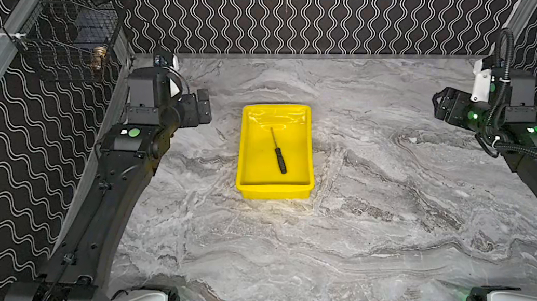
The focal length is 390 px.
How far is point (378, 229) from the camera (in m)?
0.888
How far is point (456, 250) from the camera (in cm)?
86.1
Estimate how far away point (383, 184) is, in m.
0.963
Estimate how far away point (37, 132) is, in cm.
84.0
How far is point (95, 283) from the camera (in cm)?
41.7
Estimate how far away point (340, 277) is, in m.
0.823
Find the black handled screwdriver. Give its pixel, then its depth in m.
(282, 168), 0.965 m
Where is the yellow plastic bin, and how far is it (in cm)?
(259, 175), 95.9 cm
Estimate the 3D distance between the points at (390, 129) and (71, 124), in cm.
82.4
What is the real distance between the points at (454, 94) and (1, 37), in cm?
84.4
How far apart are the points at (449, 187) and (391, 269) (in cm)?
25.5
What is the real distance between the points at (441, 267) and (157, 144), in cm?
65.6
